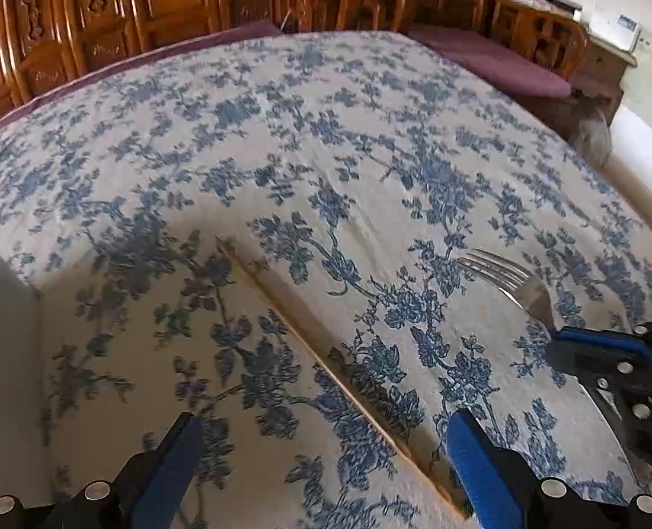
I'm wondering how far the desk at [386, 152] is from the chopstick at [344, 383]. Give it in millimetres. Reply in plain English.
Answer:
The estimated distance from the desk at [386, 152] to the chopstick at [344, 383] is 203 millimetres.
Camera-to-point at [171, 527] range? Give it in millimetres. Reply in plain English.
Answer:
The distance between the lens and the point at [171, 527] is 118 millimetres.
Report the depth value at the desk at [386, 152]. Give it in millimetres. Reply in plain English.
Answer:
From the viewpoint of this photo, the desk at [386, 152] is 295 millimetres away.
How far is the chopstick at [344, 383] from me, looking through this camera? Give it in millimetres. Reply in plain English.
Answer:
Looking through the camera, the chopstick at [344, 383] is about 167 millimetres away.
